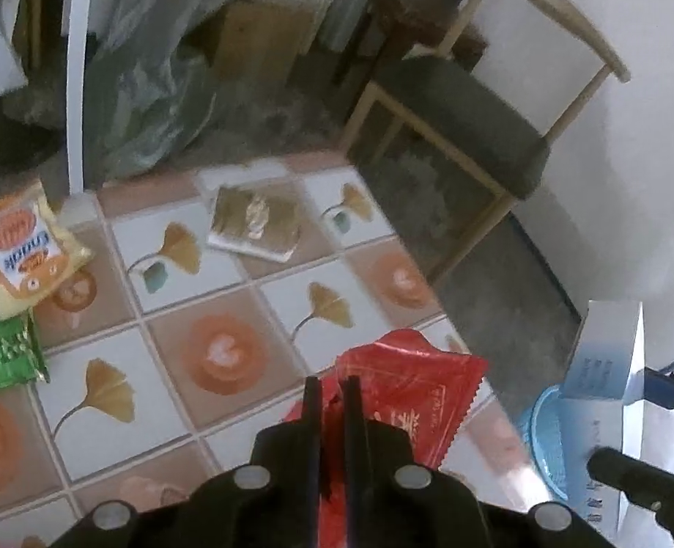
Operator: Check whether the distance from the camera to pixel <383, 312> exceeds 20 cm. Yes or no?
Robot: yes
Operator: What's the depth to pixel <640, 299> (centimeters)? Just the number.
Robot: 115.8
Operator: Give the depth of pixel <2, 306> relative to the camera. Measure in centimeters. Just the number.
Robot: 26.2
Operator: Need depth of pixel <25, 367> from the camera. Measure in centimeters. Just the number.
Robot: 24.2
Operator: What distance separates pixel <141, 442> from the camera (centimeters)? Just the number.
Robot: 26.9
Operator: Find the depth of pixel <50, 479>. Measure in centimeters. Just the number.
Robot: 22.6
